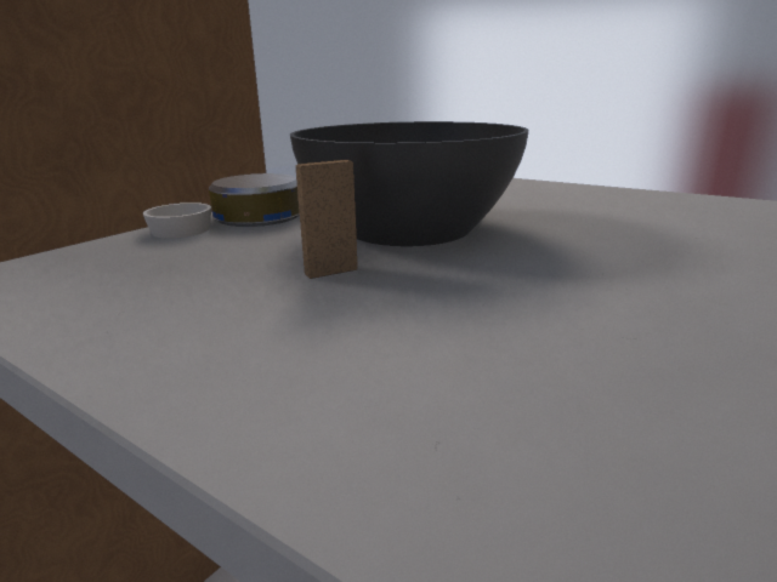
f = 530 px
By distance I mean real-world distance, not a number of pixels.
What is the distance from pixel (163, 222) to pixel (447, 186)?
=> 24.0 cm
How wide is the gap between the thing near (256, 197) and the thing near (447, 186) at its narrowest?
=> 3.1 cm
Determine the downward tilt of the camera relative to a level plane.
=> 22 deg
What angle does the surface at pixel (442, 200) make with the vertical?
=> 28 deg
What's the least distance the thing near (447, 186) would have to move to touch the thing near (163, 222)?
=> 9.2 cm
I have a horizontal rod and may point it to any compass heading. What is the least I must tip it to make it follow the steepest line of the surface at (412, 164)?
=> 77 deg
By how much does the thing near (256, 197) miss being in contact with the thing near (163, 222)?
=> 0.5 cm
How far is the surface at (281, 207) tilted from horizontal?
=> 90 deg
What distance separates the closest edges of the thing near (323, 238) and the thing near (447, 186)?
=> 1.2 cm
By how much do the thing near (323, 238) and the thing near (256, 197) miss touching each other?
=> 14.1 cm
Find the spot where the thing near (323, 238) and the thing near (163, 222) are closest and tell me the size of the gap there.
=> 15.0 cm
